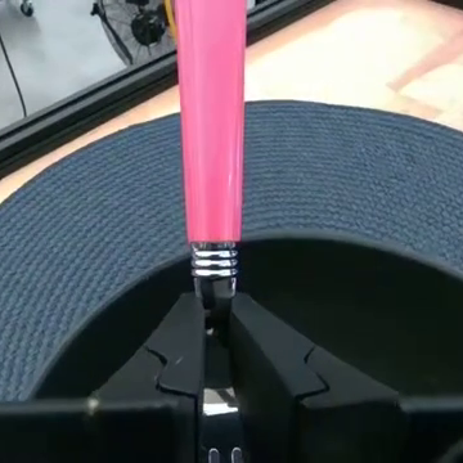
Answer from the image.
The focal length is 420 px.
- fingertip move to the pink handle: Left 0.002 m; up 0.047 m; forward 0.000 m.
